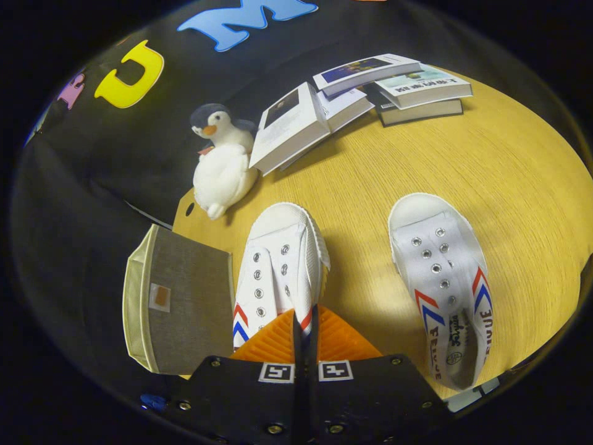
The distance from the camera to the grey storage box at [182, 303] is 9.2 in.
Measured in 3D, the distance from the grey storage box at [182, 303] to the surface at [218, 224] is 10.8 in.
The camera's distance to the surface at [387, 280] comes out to 8.2 in.
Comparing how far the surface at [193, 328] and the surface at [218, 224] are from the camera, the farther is the surface at [218, 224].
